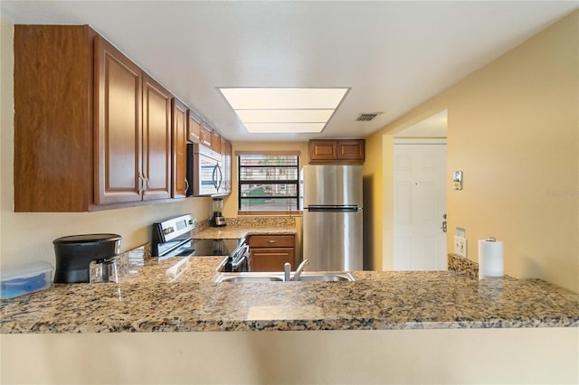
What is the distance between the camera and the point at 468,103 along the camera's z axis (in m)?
1.66

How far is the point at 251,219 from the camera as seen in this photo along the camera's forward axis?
4219 millimetres

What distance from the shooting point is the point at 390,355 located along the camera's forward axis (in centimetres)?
98

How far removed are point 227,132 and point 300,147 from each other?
4.03 feet

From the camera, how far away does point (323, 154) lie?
3910 mm

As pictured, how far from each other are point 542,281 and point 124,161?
1.98 metres

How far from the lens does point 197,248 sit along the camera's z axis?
8.82 feet

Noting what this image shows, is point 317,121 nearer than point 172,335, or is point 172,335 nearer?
point 172,335

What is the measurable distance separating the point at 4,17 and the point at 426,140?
360cm

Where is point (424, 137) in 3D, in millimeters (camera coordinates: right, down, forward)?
(1637, -663, 3375)

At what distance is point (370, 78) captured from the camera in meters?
1.70

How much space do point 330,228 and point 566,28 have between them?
2768mm

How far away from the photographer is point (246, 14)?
106cm

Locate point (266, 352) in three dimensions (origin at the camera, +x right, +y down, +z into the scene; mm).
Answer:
(-80, 557, 967)

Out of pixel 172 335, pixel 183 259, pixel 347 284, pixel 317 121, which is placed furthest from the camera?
pixel 317 121

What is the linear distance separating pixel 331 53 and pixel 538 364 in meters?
1.50

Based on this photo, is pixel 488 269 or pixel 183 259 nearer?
pixel 488 269

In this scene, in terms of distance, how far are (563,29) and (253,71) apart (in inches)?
54.0

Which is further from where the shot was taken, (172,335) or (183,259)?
(183,259)

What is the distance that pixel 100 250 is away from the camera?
4.46ft

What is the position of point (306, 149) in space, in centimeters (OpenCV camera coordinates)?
(25, -65, 424)

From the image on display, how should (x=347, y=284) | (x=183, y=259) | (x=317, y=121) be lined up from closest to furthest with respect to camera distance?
(x=347, y=284) < (x=183, y=259) < (x=317, y=121)

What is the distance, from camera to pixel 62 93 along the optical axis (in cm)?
116
